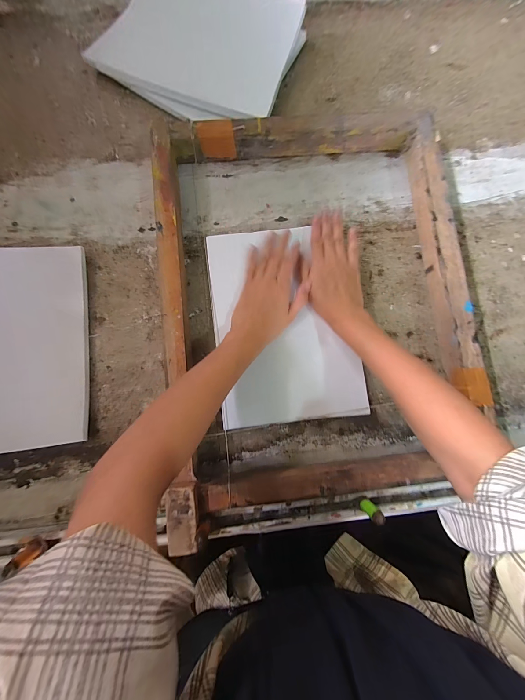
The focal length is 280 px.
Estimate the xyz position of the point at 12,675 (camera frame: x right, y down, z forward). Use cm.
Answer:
(-10.1, 13.1, 11.4)

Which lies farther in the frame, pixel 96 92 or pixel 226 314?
pixel 96 92

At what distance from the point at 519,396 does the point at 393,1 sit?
69.7 cm

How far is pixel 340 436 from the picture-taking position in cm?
39.0

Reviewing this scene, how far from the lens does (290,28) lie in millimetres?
449

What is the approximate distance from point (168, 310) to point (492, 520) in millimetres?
363

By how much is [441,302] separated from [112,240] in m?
0.477

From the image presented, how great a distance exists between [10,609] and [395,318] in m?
0.456

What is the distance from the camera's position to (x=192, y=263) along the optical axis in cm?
41.3

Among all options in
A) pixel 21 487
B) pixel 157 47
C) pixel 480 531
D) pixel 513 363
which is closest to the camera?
pixel 480 531

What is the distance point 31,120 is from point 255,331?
488 mm

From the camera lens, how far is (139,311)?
15.72 inches

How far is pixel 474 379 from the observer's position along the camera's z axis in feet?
1.165

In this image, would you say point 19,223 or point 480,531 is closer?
point 480,531

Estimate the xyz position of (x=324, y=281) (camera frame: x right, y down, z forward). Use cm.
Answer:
(8.3, -9.2, 37.8)

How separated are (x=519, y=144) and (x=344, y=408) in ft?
1.728

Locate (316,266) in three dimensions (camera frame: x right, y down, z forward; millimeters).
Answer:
(74, -114, 385)

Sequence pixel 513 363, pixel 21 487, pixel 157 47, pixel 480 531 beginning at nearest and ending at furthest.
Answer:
pixel 480 531
pixel 21 487
pixel 513 363
pixel 157 47

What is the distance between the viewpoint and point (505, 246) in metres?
0.438

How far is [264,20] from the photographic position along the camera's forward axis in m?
0.457

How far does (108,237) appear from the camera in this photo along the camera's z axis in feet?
1.360

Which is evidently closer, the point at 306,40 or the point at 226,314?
the point at 226,314

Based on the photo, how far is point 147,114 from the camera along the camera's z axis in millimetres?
448
